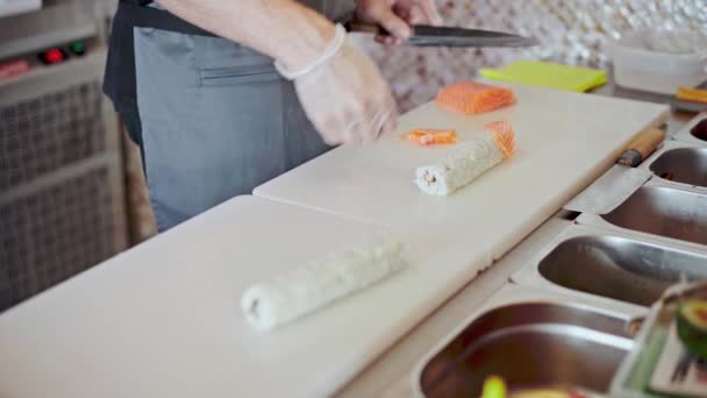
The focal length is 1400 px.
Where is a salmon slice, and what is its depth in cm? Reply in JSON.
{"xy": [475, 98], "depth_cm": 224.3}
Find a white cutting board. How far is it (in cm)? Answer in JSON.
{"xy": [499, 192], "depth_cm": 194.5}
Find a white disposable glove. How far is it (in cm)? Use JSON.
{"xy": [344, 94], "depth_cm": 186.6}
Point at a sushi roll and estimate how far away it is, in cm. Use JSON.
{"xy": [320, 283], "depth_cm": 161.6}
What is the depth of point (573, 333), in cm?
162.2
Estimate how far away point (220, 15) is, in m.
1.896
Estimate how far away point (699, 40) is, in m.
2.518
